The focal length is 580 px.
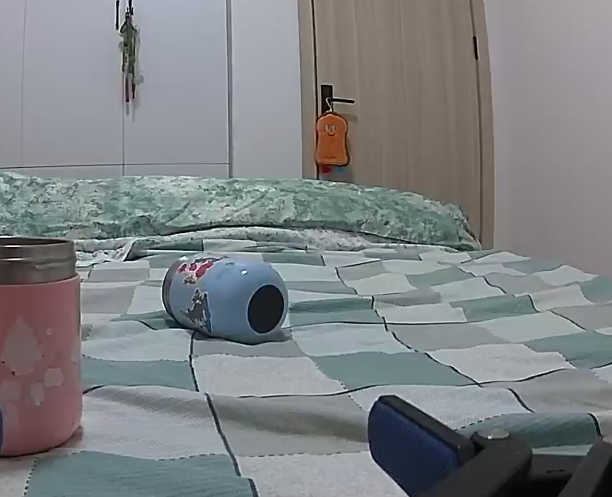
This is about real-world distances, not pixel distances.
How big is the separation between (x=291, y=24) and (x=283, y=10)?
0.227ft

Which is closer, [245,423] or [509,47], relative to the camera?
[245,423]

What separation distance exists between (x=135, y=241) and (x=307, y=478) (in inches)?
33.82

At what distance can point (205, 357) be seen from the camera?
0.464m

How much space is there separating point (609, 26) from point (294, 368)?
6.447ft

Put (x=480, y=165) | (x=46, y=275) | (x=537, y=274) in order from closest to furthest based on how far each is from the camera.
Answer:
(x=46, y=275) → (x=537, y=274) → (x=480, y=165)

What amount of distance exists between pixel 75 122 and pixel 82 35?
0.373 meters

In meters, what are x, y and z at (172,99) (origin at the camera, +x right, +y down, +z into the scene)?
(-0.524, -0.606, 2.230)

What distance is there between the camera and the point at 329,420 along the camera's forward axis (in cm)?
31.3

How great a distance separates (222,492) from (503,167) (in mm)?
2552

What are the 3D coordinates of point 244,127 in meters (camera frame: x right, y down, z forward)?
(-0.243, -0.495, 2.308)

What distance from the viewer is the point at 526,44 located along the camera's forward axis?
2.286 meters

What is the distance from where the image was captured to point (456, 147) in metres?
2.536

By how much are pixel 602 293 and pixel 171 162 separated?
1.862 meters

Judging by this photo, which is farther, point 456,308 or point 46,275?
point 456,308

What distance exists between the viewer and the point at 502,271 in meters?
0.903

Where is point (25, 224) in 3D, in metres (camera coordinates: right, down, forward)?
(-0.578, -0.053, 1.092)

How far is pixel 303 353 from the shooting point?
0.492m

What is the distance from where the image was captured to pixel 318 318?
61.9cm

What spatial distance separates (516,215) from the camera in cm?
246.7

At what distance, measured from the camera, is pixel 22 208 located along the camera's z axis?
3.738 feet

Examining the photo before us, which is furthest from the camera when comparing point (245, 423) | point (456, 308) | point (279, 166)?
point (279, 166)
